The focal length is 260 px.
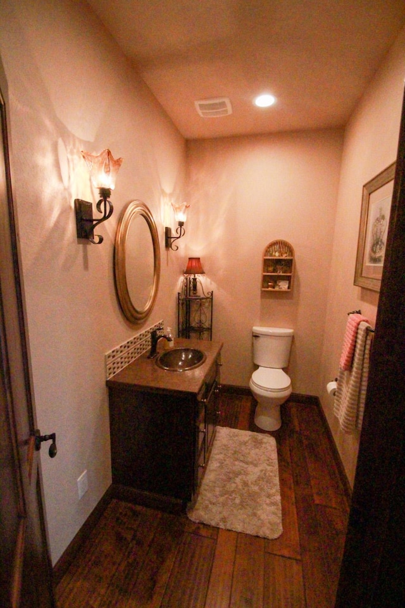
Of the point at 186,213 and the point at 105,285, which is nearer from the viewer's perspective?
the point at 105,285

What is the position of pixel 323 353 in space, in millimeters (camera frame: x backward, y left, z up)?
(-2580, -1210, -495)

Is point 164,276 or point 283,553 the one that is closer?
point 283,553

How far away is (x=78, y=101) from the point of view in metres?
1.18

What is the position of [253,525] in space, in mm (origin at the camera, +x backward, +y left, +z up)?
(-1480, -293, -1275)

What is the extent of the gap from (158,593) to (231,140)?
3.27m

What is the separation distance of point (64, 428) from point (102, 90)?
5.58 feet

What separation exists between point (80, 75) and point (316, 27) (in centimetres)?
121

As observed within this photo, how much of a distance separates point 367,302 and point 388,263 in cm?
112

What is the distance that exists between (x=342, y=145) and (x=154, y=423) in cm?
275

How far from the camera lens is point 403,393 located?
0.59m

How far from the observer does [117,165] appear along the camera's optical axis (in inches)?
48.9

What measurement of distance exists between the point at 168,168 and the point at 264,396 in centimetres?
212

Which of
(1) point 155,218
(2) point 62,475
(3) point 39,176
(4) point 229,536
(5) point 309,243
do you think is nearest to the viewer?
(3) point 39,176

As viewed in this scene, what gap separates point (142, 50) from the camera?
1487mm

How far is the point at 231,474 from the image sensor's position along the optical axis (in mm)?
1824

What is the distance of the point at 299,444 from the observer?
7.10 ft

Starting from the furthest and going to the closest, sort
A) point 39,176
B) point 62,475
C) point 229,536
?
point 229,536, point 62,475, point 39,176

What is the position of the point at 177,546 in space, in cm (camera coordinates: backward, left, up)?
(-136, 13, -129)

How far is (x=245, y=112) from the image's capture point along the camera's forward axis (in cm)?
209

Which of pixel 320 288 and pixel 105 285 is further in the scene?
pixel 320 288

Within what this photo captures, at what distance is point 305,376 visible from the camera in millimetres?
2713

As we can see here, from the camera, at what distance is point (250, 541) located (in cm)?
140
